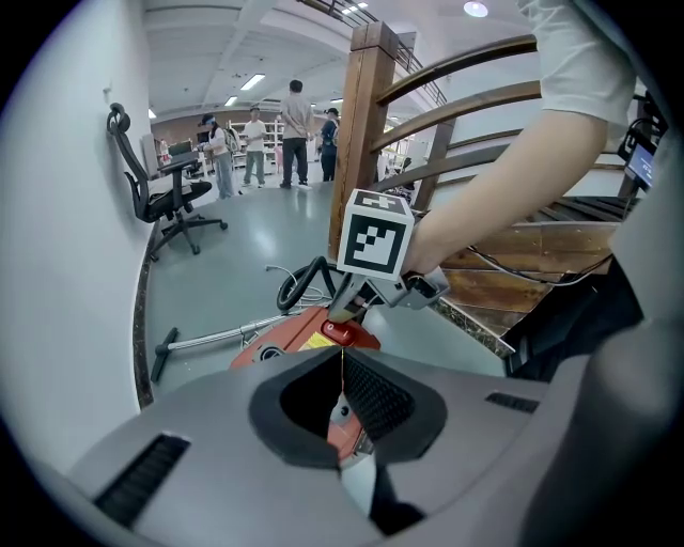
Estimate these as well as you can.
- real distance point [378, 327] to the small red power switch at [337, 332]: 551 mm
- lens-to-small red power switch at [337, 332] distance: 256 mm
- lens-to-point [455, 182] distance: 1446 mm
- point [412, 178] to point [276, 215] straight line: 1383 mm
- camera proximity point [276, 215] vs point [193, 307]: point [193, 307]
